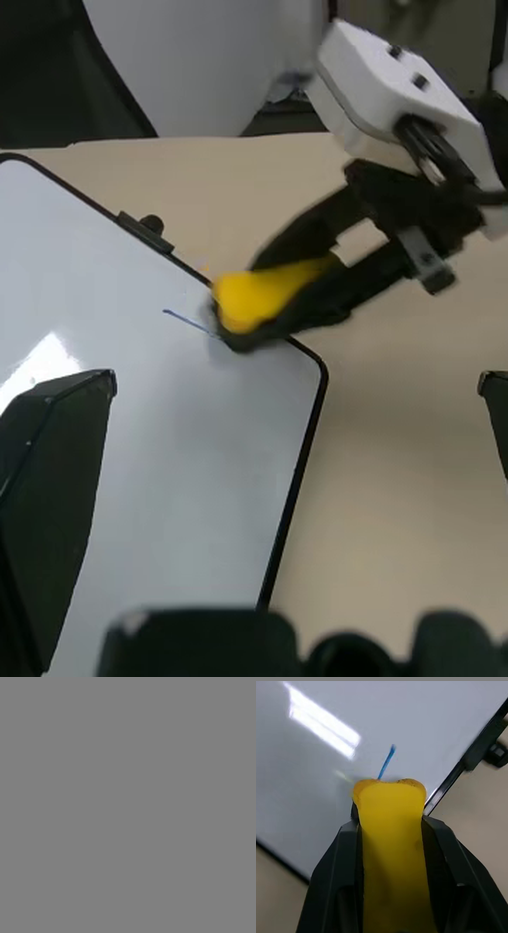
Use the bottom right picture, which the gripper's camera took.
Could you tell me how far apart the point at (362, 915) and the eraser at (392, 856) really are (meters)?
0.026m.
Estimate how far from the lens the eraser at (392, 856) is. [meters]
0.086m.
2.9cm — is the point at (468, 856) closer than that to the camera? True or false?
False.
